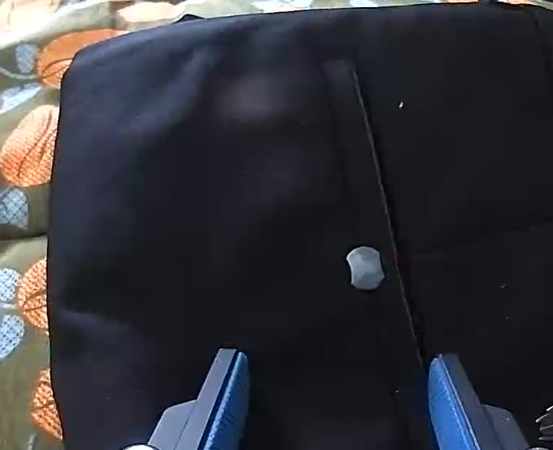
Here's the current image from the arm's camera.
### Not the pixel distance, the real one: how far is the surface at (x=467, y=159) from the surface at (x=289, y=249)? Reply in plain English.
0.068 m or so.

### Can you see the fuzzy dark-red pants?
no

### please estimate depth for the folded black pants located at (x=342, y=191)
Reply in plain English.
About 0.152 m.

### depth from camera for the surface at (x=394, y=414)
Reply in plain English.
Depth: 0.135 m.

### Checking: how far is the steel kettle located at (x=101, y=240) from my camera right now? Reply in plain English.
I can't spot any steel kettle.

